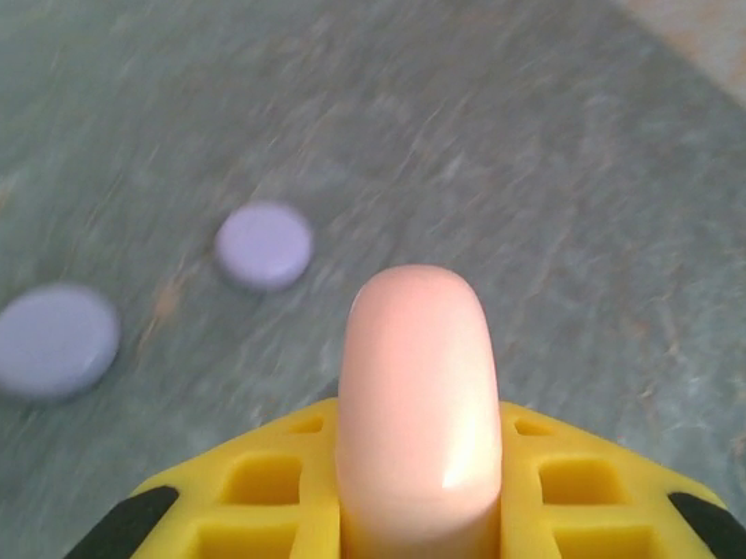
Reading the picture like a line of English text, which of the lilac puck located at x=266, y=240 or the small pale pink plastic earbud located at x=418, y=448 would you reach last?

the small pale pink plastic earbud

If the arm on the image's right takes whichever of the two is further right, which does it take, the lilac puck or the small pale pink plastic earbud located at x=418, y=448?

the small pale pink plastic earbud

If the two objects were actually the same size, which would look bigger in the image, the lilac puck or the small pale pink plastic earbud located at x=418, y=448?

the small pale pink plastic earbud

